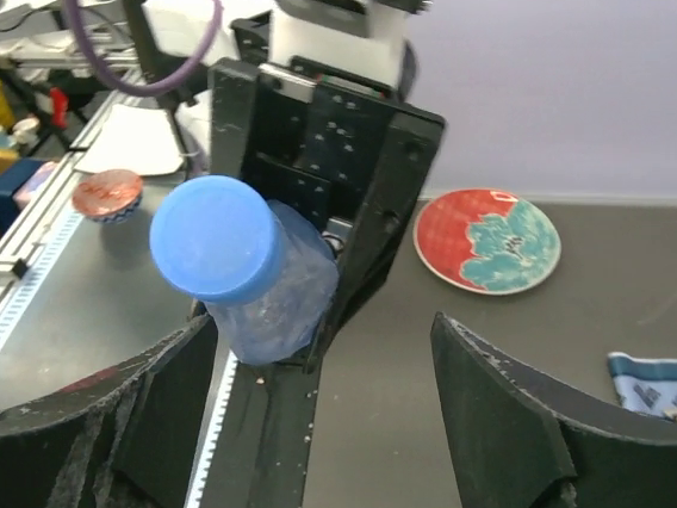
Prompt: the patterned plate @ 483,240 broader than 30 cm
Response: nope

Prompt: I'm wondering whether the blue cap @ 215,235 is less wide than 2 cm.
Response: nope

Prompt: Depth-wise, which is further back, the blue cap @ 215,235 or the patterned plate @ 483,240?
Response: The patterned plate sits farther back.

